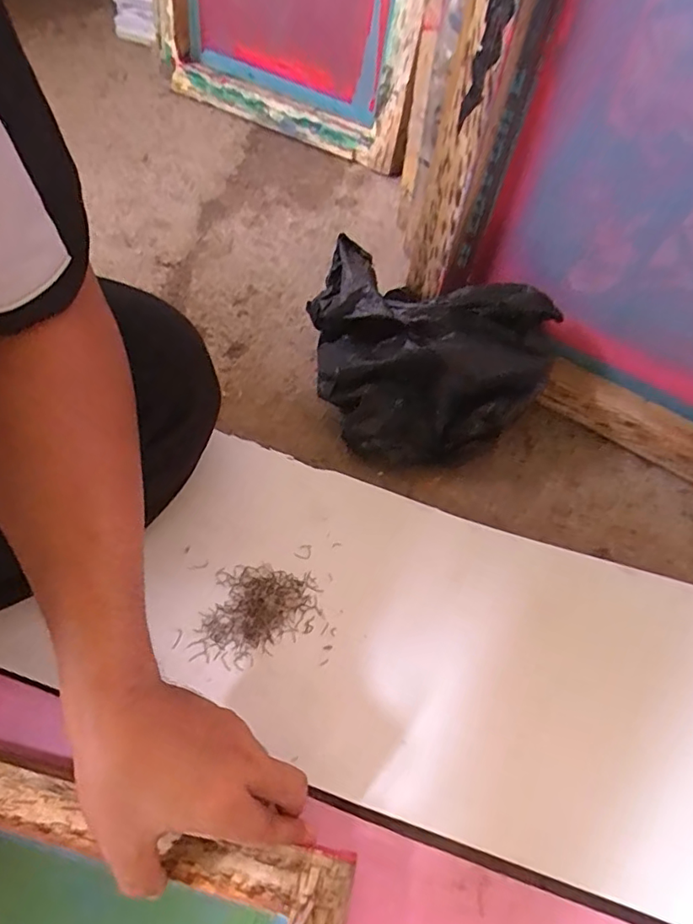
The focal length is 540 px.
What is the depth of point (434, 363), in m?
0.419
